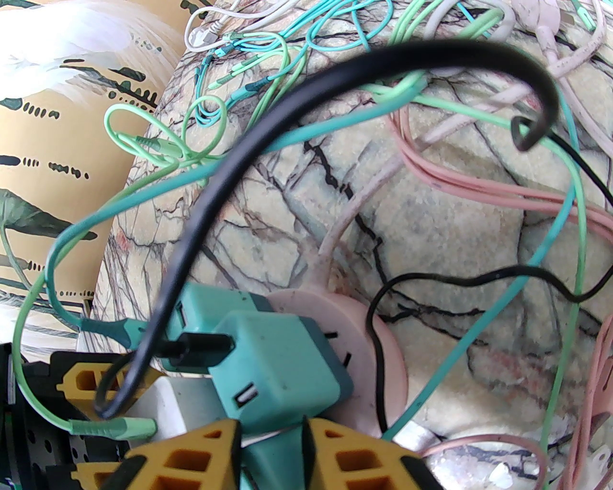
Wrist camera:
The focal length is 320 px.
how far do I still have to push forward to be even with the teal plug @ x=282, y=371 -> Estimated 0.010 metres.
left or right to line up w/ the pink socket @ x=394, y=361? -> Easy: right.
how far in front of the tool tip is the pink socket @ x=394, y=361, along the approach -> Around 0.031 metres to go.
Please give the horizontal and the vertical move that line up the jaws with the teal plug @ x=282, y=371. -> That's 0.000 metres left and 0.007 metres up.
